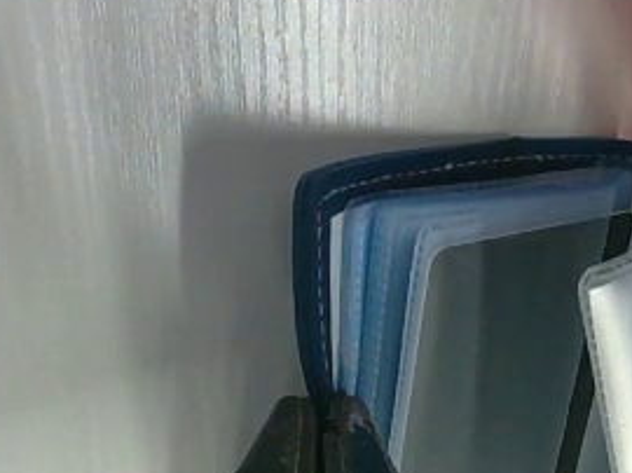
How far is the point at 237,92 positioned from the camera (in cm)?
14.4

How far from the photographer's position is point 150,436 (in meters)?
0.16

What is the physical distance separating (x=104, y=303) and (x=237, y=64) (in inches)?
1.71

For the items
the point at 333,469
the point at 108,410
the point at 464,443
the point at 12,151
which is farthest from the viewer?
the point at 464,443

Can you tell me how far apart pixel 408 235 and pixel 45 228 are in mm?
56

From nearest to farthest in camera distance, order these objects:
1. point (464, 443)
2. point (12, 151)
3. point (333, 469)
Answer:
point (333, 469)
point (12, 151)
point (464, 443)

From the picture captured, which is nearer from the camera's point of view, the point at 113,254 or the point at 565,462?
the point at 113,254

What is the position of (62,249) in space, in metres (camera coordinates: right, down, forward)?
(-0.039, 0.002, 0.142)

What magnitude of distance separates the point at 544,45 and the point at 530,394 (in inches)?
2.62

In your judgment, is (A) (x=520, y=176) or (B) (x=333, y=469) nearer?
(B) (x=333, y=469)

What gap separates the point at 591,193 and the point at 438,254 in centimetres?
2.8

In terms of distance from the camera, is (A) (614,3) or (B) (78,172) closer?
(B) (78,172)

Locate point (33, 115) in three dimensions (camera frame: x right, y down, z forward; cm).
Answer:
(-4.1, -1.7, 13.3)

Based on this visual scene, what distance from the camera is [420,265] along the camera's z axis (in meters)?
0.15

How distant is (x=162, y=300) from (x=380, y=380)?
3.8 cm

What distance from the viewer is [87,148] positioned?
0.453ft

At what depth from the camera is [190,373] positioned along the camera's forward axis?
6.23 inches

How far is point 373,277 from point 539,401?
0.182ft

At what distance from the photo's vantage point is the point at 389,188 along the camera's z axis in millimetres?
151

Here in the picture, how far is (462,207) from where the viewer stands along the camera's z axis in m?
0.15

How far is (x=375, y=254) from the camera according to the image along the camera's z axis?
0.478ft

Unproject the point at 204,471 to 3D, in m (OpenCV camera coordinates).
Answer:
(-0.021, 0.044, 0.167)

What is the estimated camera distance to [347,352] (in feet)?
0.48
